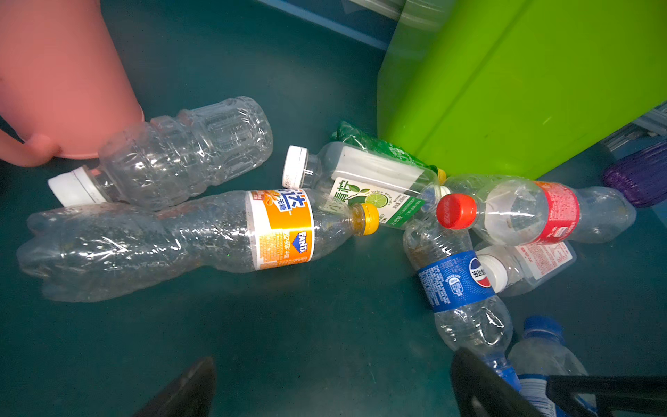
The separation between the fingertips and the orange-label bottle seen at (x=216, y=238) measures 11.2 centimetres.
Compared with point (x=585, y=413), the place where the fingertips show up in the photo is higher.
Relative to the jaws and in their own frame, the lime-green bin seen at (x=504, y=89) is 17.6 centimetres right, 9.7 centimetres up and 19.6 centimetres forward.
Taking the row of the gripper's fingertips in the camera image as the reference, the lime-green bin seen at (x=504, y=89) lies above it.
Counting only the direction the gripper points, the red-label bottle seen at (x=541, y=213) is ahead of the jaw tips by 11.8 centimetres.
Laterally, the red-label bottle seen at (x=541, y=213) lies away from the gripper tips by 18.3 centimetres right.
